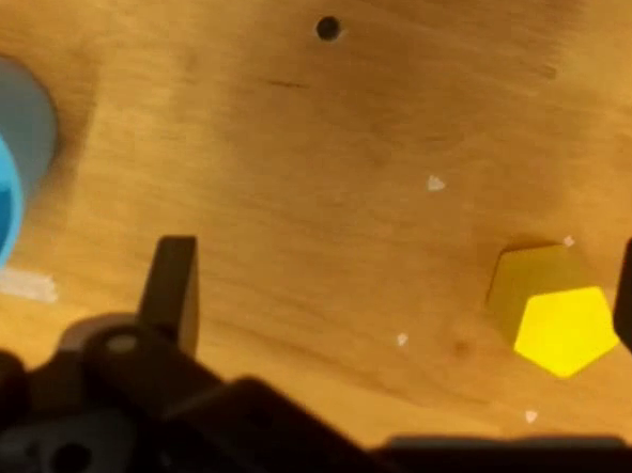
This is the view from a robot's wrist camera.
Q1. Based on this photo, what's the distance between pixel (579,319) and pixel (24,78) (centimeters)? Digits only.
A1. 23

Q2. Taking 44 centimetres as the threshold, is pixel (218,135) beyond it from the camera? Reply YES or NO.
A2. NO

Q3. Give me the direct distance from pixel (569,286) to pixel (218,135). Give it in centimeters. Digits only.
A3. 15

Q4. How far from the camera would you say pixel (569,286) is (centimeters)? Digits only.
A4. 31

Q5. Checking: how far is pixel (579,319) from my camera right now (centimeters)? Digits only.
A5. 31

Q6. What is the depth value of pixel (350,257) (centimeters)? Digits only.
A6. 33

